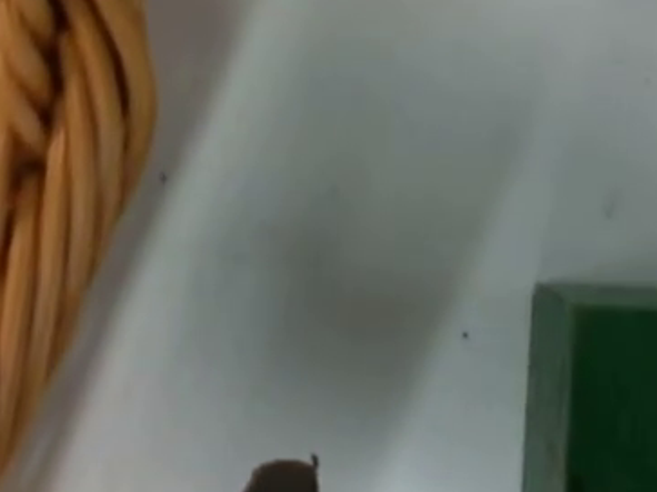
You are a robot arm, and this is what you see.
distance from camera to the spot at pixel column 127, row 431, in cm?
18.9
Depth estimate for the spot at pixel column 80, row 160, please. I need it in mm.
123
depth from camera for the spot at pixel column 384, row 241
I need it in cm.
18.6
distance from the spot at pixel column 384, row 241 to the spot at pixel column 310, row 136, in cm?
2.2
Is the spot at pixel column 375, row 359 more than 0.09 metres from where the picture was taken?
Yes.
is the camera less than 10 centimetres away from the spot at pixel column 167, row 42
No.
